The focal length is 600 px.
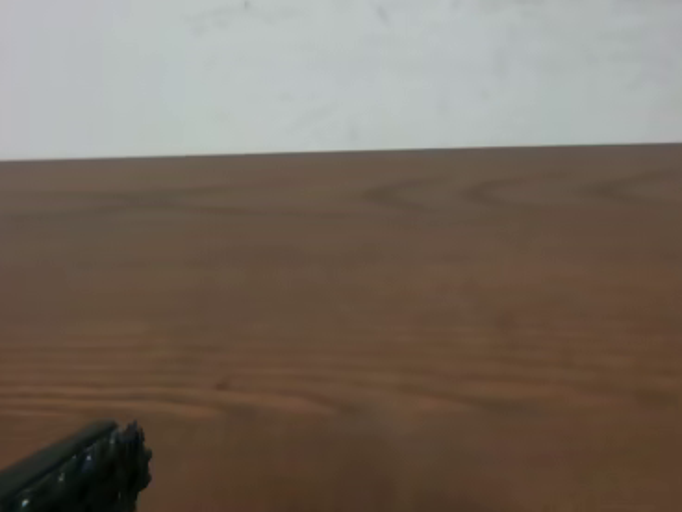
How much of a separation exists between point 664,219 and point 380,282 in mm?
238

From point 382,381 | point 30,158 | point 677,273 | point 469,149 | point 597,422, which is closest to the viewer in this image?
point 597,422

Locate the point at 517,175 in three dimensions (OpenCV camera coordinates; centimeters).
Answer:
(16.3, -7.4, 53.8)

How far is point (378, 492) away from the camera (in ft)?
0.902

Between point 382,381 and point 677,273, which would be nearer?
point 382,381

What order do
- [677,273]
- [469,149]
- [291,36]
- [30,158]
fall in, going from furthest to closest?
1. [30,158]
2. [469,149]
3. [291,36]
4. [677,273]

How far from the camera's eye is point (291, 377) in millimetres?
347

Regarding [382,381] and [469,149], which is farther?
[469,149]

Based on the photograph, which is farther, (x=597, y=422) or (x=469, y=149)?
(x=469, y=149)

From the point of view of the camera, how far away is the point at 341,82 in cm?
57.7

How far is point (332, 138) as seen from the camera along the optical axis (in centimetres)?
60.7

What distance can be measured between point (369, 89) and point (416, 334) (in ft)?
0.972

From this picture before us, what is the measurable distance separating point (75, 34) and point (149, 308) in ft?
1.025

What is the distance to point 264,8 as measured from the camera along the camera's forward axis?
55.0cm

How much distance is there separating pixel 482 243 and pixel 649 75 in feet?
0.872

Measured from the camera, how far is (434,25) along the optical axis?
1.767 feet

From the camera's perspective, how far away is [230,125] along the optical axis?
612mm

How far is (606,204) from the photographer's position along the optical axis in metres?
0.480

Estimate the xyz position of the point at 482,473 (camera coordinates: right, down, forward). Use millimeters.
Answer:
(66, 102, 276)

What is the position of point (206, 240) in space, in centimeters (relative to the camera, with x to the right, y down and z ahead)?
(-10.2, -1.2, 48.7)

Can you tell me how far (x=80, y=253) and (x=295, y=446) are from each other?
270mm

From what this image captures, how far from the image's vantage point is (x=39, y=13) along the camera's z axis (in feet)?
1.892

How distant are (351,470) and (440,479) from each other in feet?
0.138
